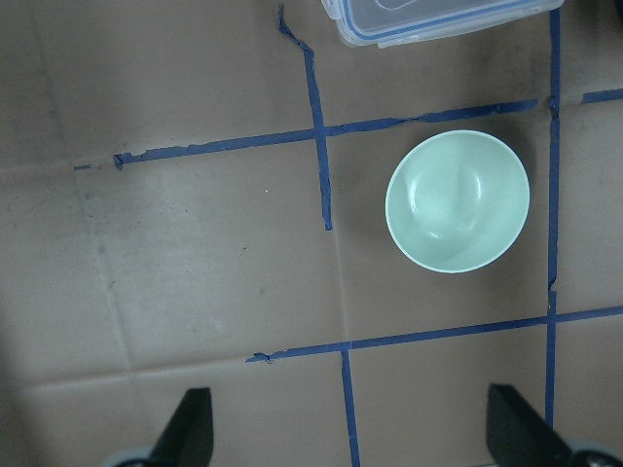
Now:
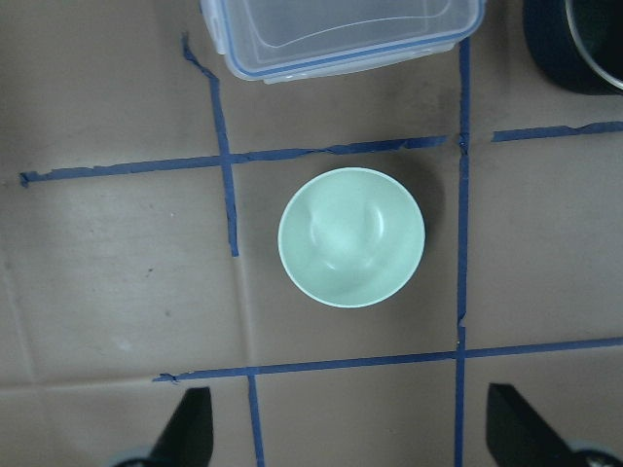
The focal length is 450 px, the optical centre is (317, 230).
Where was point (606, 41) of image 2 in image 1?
out of view
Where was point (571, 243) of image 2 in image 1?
out of view
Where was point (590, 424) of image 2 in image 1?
out of view
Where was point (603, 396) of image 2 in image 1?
out of view
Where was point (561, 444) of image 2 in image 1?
on the gripper
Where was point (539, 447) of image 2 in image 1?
on the gripper
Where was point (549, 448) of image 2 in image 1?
on the gripper
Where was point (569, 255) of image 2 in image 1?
out of view
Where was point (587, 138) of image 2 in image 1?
out of view
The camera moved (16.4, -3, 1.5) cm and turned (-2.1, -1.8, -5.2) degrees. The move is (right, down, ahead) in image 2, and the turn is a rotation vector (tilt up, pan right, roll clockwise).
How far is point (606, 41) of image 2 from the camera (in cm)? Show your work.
Match in image 1: out of view, so can't triangulate
Depth ≈ 39.3 cm
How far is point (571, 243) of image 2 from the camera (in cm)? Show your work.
Match in image 1: out of view, so can't triangulate
Depth ≈ 44.8 cm
